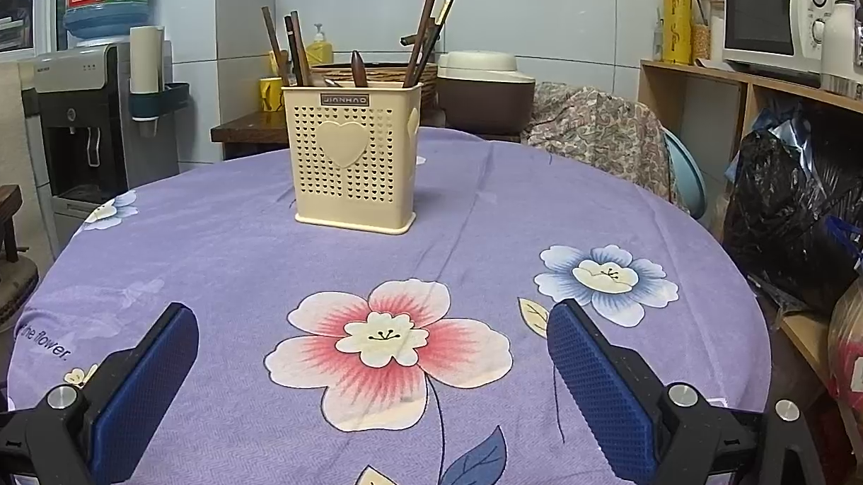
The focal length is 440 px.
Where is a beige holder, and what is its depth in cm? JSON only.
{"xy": [351, 136], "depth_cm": 44.1}
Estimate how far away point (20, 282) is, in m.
0.53
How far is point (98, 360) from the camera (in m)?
0.25
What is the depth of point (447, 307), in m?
0.33
